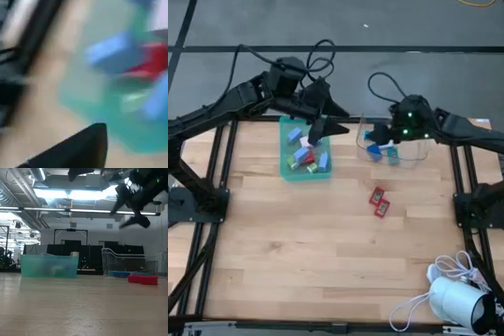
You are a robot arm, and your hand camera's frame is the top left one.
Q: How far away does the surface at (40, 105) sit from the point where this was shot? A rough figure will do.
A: 23 inches
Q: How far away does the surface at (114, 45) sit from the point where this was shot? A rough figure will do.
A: 14 inches
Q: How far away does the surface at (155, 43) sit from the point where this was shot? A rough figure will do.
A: 15 inches
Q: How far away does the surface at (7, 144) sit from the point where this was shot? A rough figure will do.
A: 25 inches
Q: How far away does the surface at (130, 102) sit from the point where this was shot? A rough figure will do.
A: 15 inches
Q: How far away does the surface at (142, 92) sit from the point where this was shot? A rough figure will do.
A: 15 inches
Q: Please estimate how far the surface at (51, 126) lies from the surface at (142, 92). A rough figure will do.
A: 8 inches
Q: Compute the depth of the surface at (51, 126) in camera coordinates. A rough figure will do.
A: 21 inches
